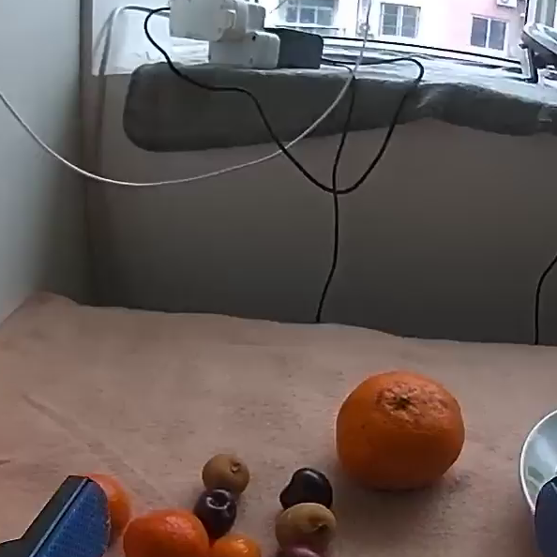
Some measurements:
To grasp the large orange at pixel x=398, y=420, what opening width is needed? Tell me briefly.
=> Around 7.1 centimeters across.
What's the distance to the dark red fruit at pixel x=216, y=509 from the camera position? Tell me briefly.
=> Looks like 27.8 centimeters.
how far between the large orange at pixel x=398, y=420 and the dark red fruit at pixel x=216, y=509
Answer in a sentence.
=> They're about 10.5 centimeters apart.
